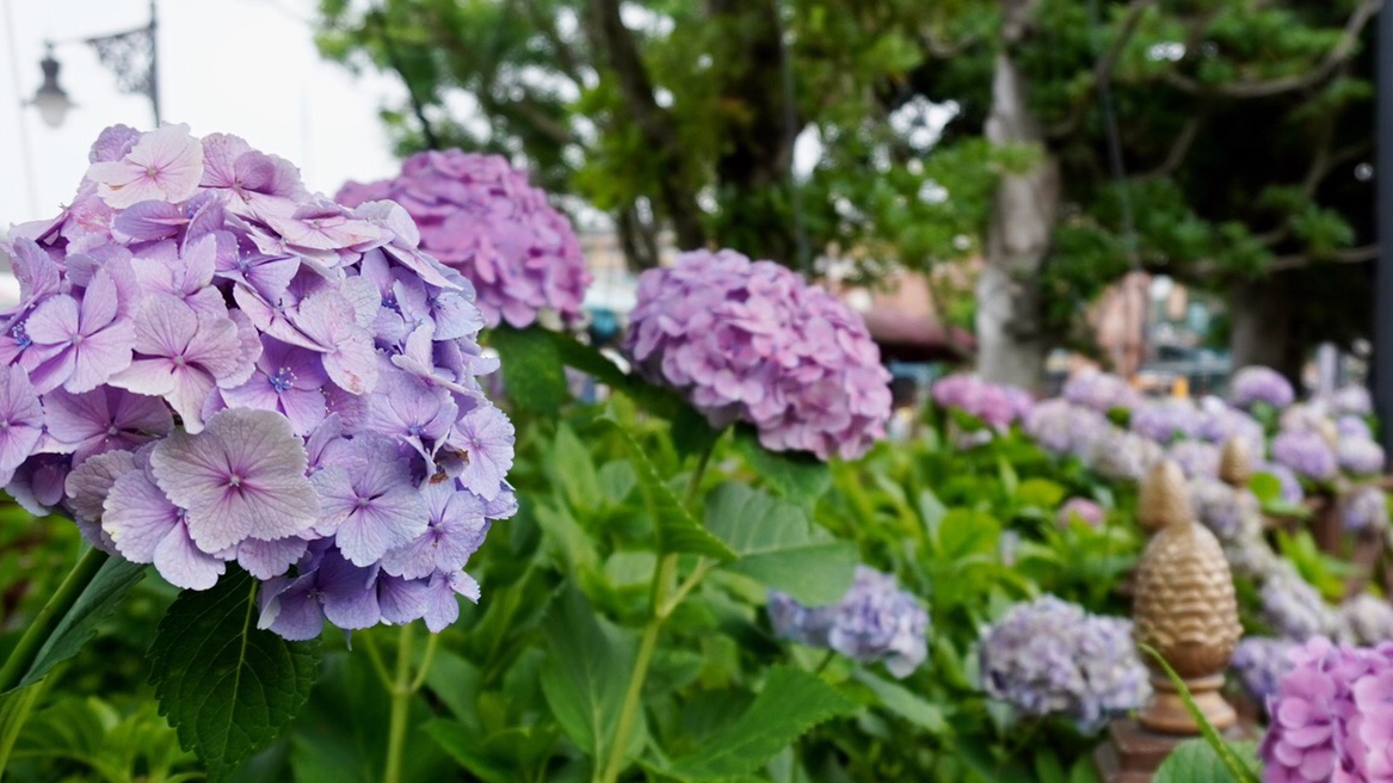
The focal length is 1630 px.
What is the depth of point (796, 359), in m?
0.68
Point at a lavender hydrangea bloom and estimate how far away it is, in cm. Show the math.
Pixel: (236, 387)
Edge pixels: (7, 254), (512, 511)
Apparent size = √((512 − 7)² + (511 − 254)²) = 567 px
True size ≈ 15.7 cm
Distance from the camera = focal length × true size / apparent size = 1630 × 15.7 / 567 = 45.1 cm
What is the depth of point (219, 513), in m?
0.44
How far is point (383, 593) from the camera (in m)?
0.46
